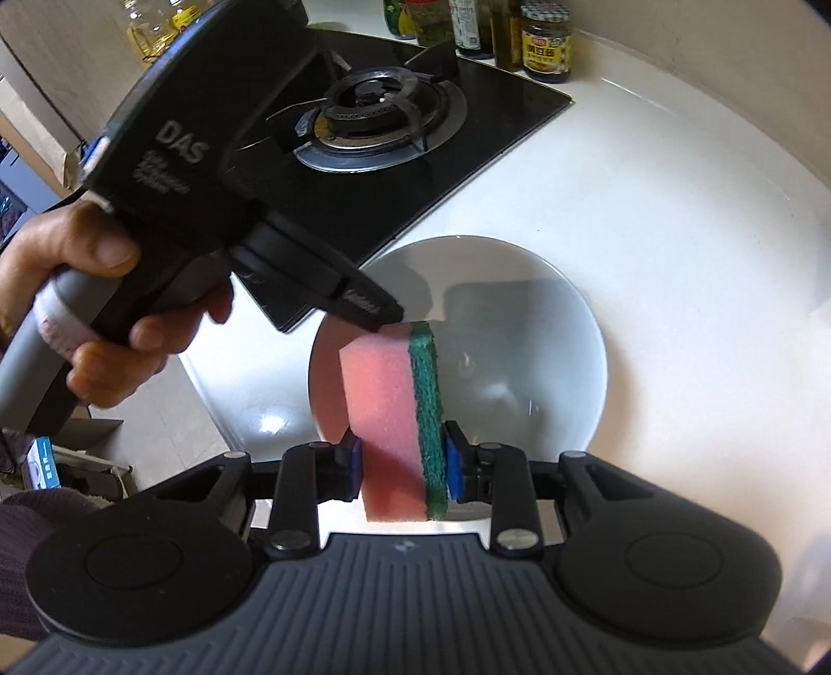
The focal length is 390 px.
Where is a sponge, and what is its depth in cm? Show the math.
Position in the image: (390, 378)
Edges: (351, 428), (441, 419)
Size in pixels = √((441 − 351)² + (428 − 419)²) = 90 px
True size ≈ 2.8 cm
Distance from the camera = focal length × true size ÷ size in pixels = 390 × 2.8 ÷ 90 = 12.1 cm
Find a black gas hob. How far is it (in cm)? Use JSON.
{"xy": [492, 108], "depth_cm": 39.1}
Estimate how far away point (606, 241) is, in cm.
29.4
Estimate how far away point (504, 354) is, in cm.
25.1
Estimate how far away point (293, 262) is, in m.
0.123
